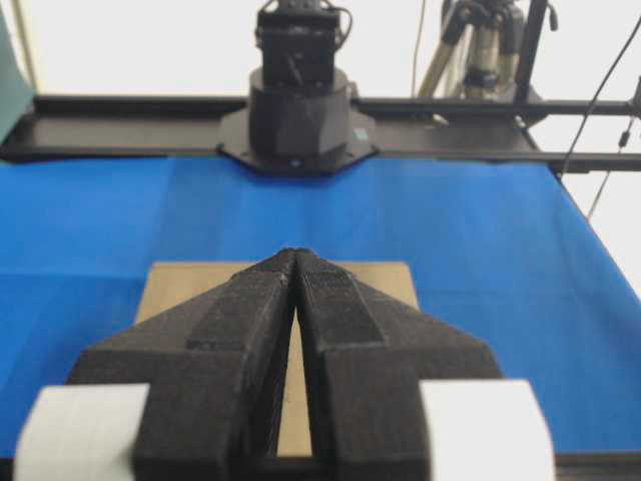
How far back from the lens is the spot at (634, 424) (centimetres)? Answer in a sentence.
The range from the camera to the spot at (634, 424) is 32.1 cm.
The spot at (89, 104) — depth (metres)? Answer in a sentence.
From the viewpoint of this photo, the spot at (89, 104) is 0.722 m away.
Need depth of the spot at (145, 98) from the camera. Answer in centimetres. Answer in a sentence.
The camera sees the spot at (145, 98) at a depth of 72.5 cm.
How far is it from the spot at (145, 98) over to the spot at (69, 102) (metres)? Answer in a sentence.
The direct distance between the spot at (145, 98) and the spot at (69, 102) works out to 0.086 m.
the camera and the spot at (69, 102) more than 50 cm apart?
Yes
